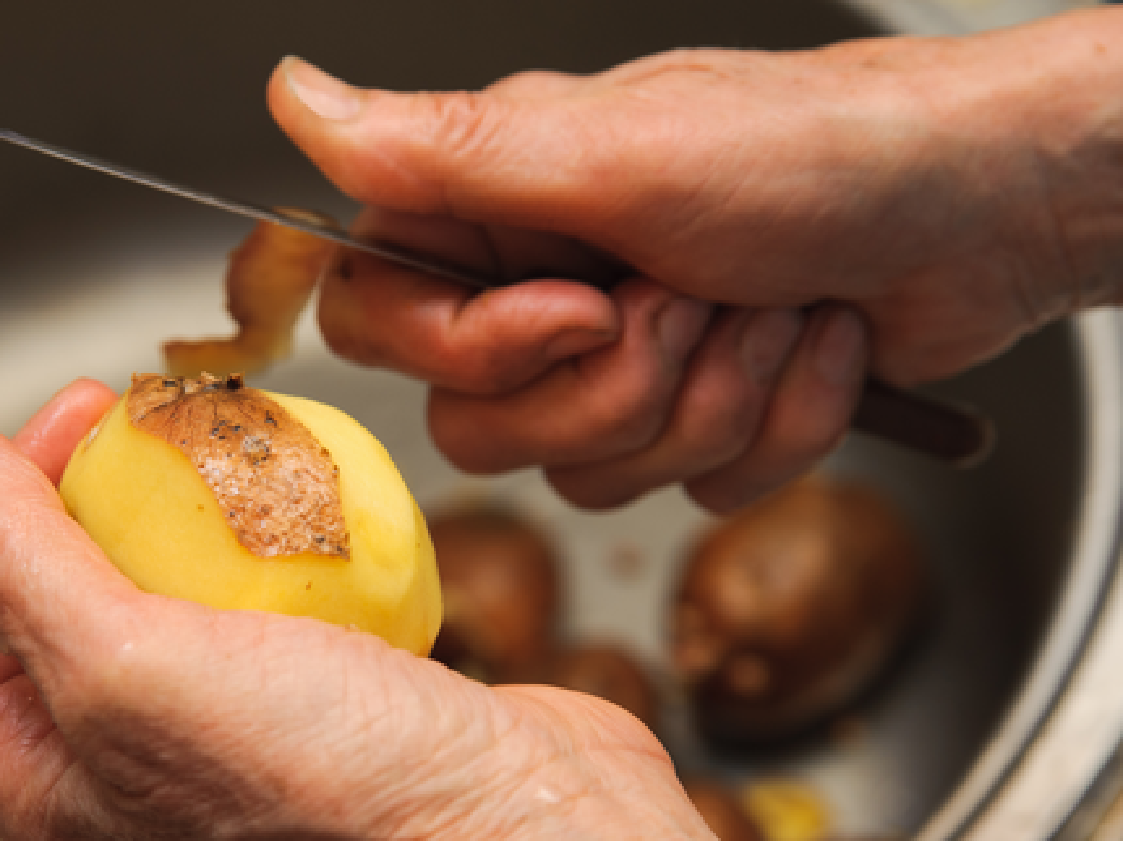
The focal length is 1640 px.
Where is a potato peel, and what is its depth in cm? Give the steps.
Location: (259, 301)
Edge pixels: (191, 374), (322, 215)
Size in the image = √((322 − 191)² + (374 − 215)²) = 206 px
True size ≈ 3.8 cm
Distance from the camera = focal length × true size / size in the image = 1640 × 3.8 / 206 = 30.3 cm
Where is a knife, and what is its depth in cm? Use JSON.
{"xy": [873, 406], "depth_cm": 34.6}
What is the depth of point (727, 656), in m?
0.405
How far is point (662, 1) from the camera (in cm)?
42.8
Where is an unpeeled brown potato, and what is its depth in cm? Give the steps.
Location: (795, 609)
Edge pixels: (695, 719), (891, 507)
Size in the image = √((891 − 695)² + (719 − 507)²) = 289 px
True size ≈ 7.1 cm
Distance from the camera = focal length × true size / size in the image = 1640 × 7.1 / 289 = 40.3 cm
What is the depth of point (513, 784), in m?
0.214
